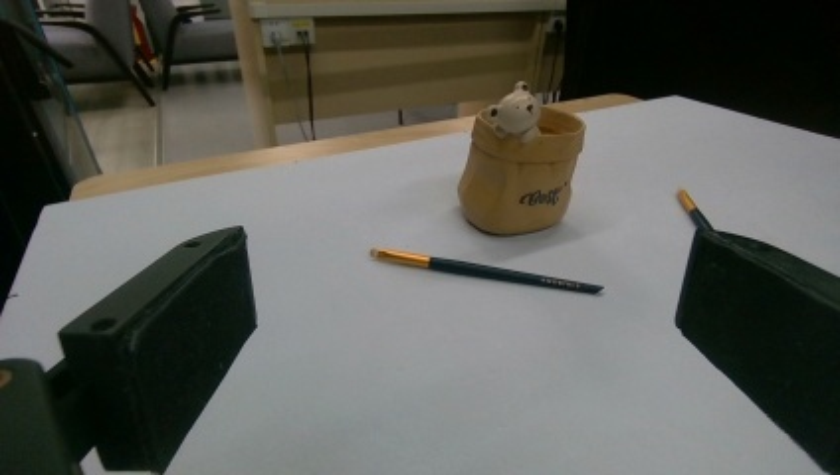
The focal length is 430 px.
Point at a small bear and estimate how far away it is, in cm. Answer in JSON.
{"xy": [514, 113], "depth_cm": 26.4}
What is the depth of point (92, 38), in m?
2.603
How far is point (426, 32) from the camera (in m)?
1.637
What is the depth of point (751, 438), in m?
0.188
